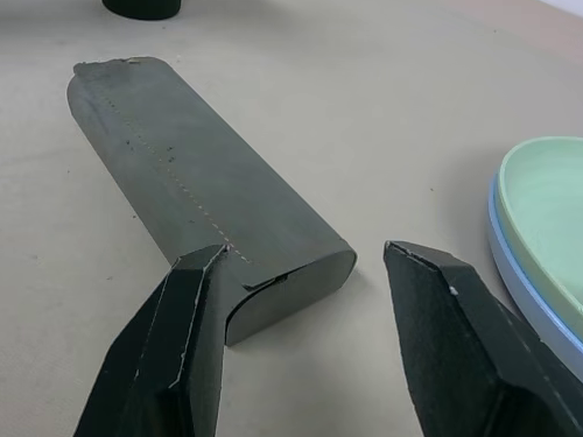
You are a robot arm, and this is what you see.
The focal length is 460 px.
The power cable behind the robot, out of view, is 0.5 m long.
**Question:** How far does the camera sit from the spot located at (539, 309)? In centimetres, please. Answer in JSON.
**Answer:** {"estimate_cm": 17.3}

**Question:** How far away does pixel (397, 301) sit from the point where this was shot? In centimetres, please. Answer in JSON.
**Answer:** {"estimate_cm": 10.0}

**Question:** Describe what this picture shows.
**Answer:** A long grey case lies on a pale surface between two dark gripper fingers, with stacked round dishes in pale green and blue at the right and part of a dark object at the top.

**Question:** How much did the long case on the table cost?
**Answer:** The photo can't show what the case cost, so I can't tell.

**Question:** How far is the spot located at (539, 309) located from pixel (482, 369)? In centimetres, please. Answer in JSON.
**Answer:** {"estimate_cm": 12.5}

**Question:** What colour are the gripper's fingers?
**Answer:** The gripper's fingers are black.

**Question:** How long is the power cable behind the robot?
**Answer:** 0.5 m long.

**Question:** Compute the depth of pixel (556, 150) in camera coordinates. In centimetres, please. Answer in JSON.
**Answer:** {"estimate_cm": 25.2}

